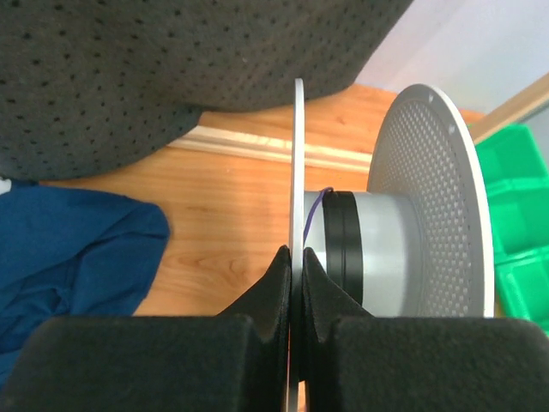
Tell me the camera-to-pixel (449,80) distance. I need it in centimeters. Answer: 67
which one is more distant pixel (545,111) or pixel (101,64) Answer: pixel (545,111)
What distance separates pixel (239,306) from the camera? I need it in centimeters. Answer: 9
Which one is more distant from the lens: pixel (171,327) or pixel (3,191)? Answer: pixel (3,191)
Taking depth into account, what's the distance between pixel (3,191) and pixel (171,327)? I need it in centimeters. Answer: 41
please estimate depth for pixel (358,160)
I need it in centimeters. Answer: 54
